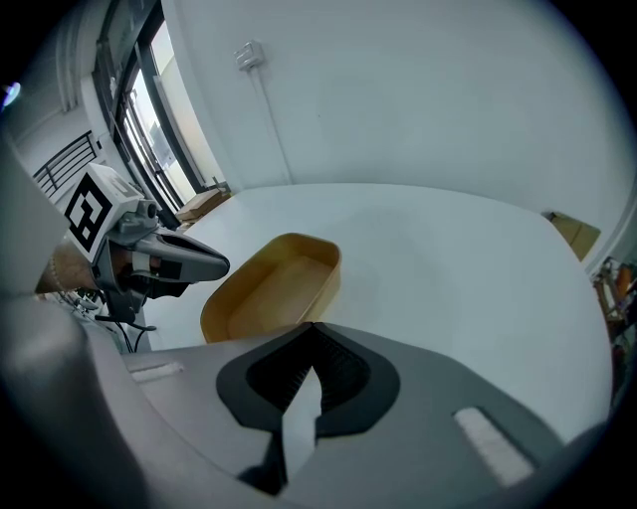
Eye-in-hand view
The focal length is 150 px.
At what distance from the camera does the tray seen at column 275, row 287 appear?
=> about 0.202 m
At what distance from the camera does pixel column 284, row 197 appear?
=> about 0.455 m
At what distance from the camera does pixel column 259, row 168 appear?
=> about 0.562 m
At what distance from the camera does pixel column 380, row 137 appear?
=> about 0.347 m
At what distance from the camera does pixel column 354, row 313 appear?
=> about 0.159 m
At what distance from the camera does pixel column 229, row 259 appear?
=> about 0.294 m
